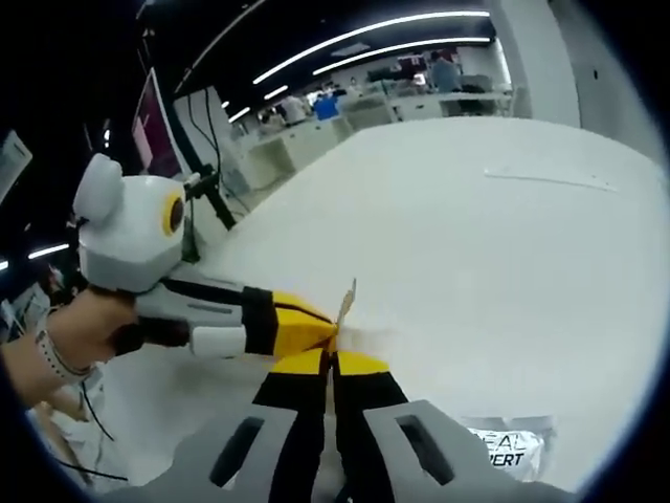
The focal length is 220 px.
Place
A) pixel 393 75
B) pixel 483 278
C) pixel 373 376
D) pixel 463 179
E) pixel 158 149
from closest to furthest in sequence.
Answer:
pixel 373 376, pixel 483 278, pixel 463 179, pixel 158 149, pixel 393 75

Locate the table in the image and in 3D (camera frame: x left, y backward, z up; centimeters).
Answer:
(503, 272), at (-13.8, -14.0, -1.6)

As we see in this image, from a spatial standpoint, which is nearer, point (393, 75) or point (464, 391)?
point (464, 391)

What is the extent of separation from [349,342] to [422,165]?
1.089 ft

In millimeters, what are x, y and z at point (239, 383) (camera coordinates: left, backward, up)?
(75, -148, -106)

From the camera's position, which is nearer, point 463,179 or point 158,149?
point 463,179

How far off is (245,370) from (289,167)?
11.643 ft

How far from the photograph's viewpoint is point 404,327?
0.144 metres

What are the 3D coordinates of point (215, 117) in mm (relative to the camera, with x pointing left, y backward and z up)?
(2225, -3248, 2576)

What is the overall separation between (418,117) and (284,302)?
2.185 m

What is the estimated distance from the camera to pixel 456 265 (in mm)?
166

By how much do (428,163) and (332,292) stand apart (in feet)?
0.974

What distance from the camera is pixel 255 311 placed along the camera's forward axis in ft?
0.411

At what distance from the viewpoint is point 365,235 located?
24.5 centimetres

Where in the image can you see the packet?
(347, 300)

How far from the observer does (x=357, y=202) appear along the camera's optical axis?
31.4 centimetres

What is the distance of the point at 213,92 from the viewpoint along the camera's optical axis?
3102 mm

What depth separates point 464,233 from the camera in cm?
19.1

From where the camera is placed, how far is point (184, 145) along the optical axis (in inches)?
16.29
